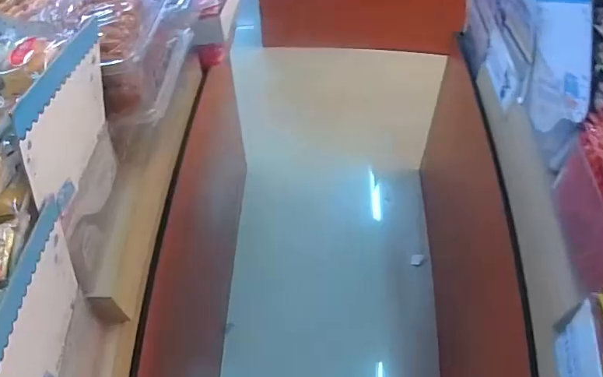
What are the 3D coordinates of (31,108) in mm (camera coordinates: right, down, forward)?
(-286, -99, 453)

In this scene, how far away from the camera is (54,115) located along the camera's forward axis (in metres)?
0.509

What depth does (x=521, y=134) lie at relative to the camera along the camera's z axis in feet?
3.163

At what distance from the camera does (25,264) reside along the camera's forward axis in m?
0.456

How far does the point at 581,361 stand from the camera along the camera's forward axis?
60.7cm

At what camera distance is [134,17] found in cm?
70.2

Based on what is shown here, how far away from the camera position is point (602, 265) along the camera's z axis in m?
0.589

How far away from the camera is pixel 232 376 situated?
150.5cm

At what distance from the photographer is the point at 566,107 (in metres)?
0.743

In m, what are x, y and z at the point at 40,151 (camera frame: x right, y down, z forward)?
(-0.296, -0.054, 0.489)

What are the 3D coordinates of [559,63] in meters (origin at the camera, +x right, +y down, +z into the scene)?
(0.458, -0.247, 0.759)

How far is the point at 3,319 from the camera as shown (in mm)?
403
